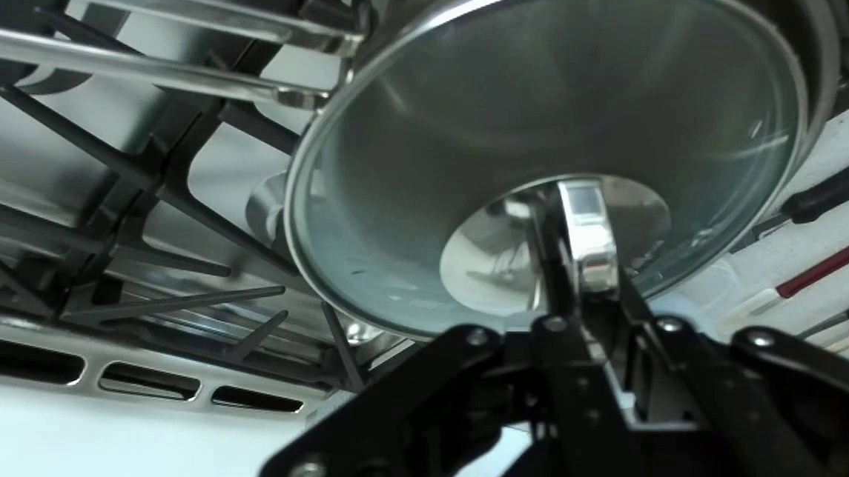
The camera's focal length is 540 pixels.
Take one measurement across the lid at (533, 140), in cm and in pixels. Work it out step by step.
True size ≈ 15.8 cm
Endpoints: (287, 195), (801, 81)
Size in pixels = √((801 - 287)² + (195 - 81)²) = 526 px
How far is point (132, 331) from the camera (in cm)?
43.5
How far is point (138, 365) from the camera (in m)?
0.451
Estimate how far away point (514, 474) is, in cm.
8.6
